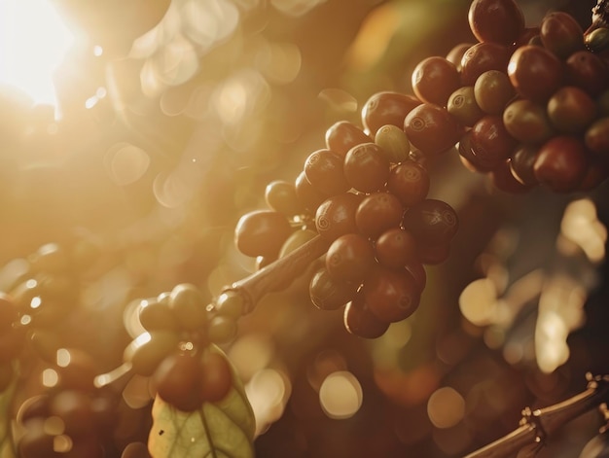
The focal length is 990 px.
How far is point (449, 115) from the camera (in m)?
0.253
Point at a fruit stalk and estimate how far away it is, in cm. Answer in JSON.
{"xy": [277, 273], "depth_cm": 24.4}
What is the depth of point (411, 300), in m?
0.248
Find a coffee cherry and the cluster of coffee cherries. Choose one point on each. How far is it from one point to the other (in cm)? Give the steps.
Coffee cherry: pixel (262, 232), depth ≈ 27.1 cm
Cluster of coffee cherries: pixel (359, 219), depth ≈ 25.0 cm
Gap across the image ≈ 2.6 cm
Depth gap = 27.1 − 25.0 = 2.1 cm
Total distance = √(gap across the image² + depth gap²) = √(2.6² + 2.1²) = 3.3 cm
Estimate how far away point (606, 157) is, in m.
0.231
